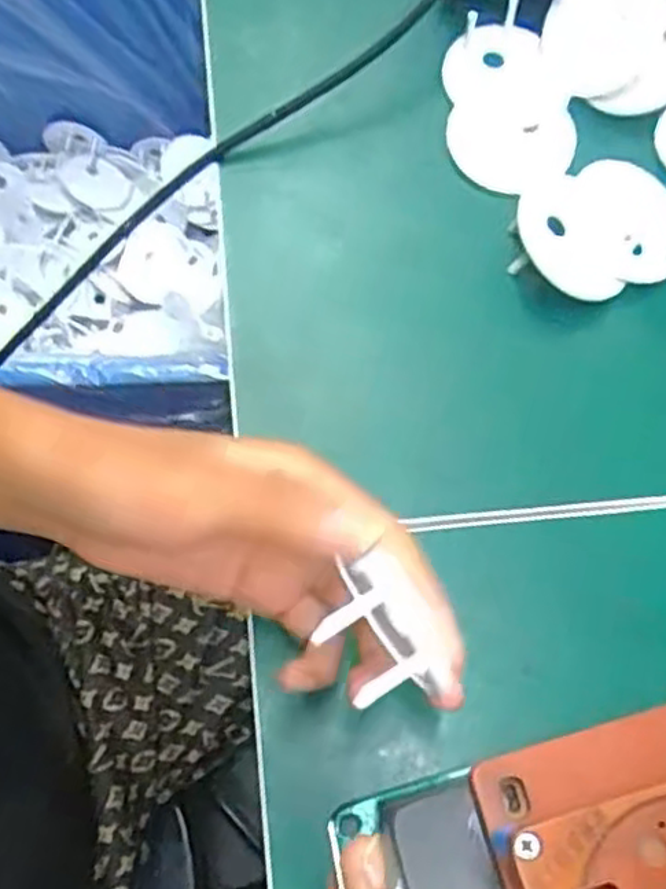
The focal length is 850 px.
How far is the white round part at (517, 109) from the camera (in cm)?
43.3
